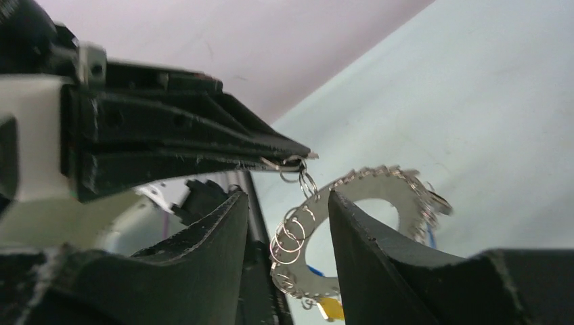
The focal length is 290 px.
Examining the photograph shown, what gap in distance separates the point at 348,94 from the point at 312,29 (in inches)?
7.67

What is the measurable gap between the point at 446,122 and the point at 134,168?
471mm

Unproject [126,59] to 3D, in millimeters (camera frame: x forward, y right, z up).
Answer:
(631, -357, 228)

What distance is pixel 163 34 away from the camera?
62.1 cm

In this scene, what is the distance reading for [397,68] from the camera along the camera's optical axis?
2.006 feet

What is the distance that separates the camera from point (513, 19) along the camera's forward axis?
20.26 inches

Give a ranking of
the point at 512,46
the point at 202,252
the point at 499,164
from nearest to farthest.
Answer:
the point at 202,252
the point at 499,164
the point at 512,46

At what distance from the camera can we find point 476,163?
410 millimetres

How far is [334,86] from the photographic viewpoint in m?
0.697

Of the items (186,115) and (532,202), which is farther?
(532,202)

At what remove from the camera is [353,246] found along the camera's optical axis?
0.092 metres

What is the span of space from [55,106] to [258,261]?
1.426 feet

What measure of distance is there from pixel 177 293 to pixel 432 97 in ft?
1.827

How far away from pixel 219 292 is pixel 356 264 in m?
0.042

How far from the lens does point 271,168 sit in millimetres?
182

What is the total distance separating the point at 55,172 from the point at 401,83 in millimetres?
577

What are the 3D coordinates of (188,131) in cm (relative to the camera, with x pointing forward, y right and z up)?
(16.2, -5.6, 1.8)

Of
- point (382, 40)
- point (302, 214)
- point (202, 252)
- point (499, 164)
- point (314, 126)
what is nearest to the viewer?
point (202, 252)

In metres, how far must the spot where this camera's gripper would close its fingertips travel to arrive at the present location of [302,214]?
0.053

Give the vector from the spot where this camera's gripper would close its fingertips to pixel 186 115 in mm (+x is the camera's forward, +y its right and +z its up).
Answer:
(10, -56, 44)

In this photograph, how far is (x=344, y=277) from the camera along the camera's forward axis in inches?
4.12

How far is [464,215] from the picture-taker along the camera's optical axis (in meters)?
0.380

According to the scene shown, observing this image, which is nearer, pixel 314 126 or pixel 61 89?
pixel 61 89

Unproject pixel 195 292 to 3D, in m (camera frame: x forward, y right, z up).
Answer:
(0.065, -0.021, -0.029)

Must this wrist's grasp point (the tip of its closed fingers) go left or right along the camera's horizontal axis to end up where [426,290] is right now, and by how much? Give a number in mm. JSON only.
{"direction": "right", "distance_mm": 24}

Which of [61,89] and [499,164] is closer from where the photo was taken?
[61,89]

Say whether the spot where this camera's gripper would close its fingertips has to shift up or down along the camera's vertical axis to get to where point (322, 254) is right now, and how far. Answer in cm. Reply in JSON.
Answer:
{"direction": "down", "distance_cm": 12.8}
